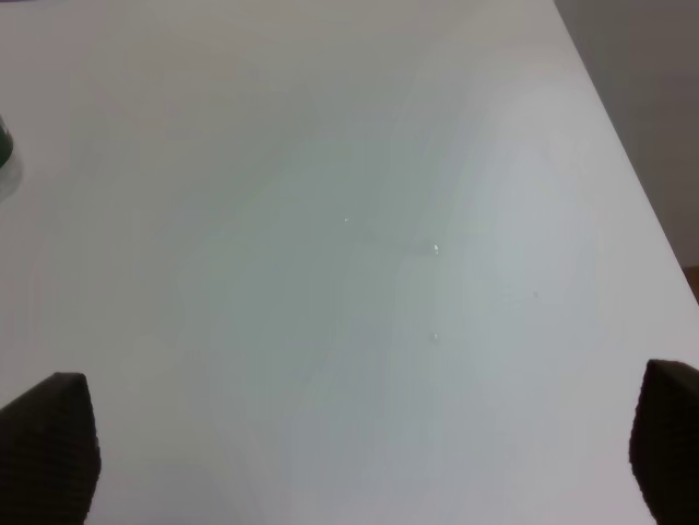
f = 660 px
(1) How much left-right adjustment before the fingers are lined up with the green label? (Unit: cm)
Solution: left by 21.8 cm
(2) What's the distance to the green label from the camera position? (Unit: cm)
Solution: 44.0 cm
